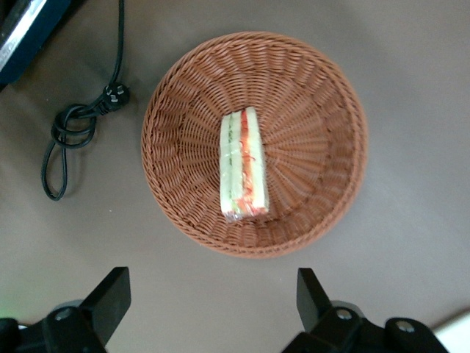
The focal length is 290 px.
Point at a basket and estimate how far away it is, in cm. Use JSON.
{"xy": [323, 95], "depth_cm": 37.1}
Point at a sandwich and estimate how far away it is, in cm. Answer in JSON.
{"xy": [245, 162], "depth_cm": 33.5}
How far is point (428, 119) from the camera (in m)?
0.387
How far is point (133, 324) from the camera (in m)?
0.509
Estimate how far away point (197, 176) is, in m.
0.430
